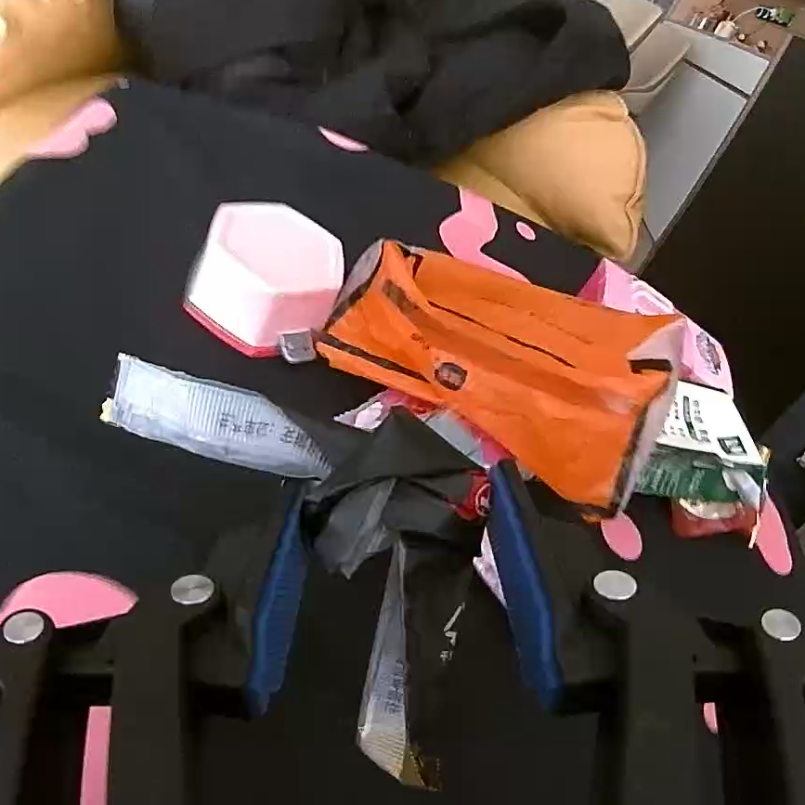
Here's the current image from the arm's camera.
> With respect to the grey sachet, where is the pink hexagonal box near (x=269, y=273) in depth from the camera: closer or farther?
Farther
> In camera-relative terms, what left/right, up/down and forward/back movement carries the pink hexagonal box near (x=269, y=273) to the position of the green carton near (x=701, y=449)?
0.197 metres right, 0.079 metres down, 0.026 metres forward
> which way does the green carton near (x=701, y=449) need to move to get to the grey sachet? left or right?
Left
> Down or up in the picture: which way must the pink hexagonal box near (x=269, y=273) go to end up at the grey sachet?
Down
